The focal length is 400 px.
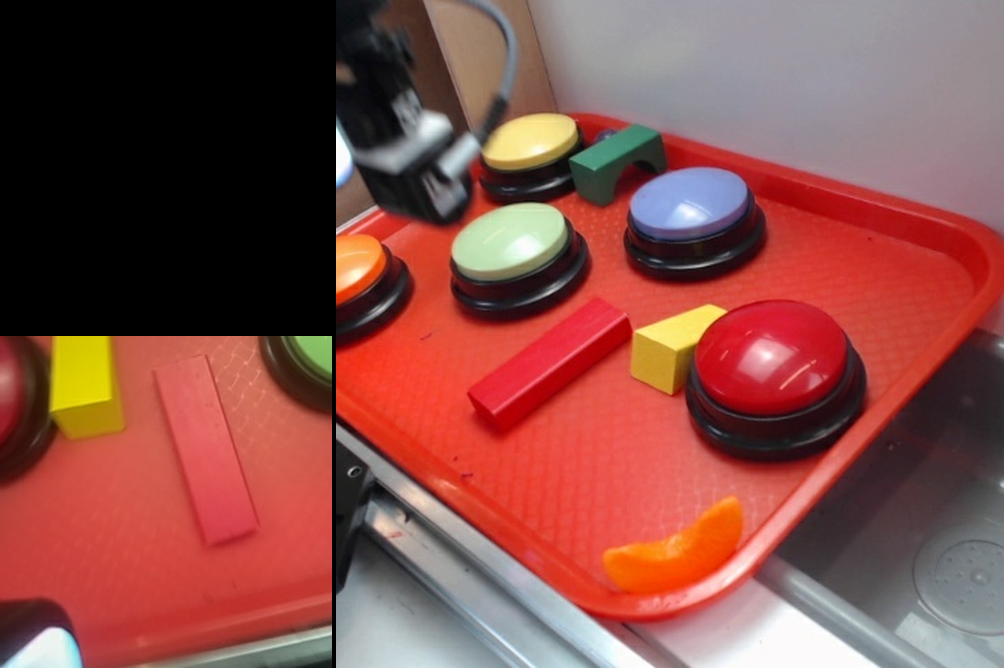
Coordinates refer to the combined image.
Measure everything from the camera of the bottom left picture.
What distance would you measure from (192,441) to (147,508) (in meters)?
0.043

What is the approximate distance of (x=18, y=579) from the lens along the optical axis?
22.2 centimetres

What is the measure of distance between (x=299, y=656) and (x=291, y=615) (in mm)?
23

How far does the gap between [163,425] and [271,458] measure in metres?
0.061

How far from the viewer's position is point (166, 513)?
212 mm

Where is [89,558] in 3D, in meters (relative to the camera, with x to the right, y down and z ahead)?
(-0.040, 0.030, 0.217)

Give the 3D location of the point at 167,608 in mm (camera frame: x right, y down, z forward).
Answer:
(1, 55, 212)

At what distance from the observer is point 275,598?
0.198m

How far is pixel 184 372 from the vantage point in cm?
20.0

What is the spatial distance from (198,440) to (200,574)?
7.0 cm

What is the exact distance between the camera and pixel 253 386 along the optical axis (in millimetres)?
210

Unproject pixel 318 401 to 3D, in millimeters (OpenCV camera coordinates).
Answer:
(79, -53, 197)

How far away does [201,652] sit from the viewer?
0.667 ft

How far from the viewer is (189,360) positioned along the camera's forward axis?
0.200 meters

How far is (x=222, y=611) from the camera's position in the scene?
0.662 feet

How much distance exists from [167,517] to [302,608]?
83mm

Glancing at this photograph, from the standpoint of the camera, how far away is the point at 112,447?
0.711 ft

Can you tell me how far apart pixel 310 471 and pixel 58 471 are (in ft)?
0.443
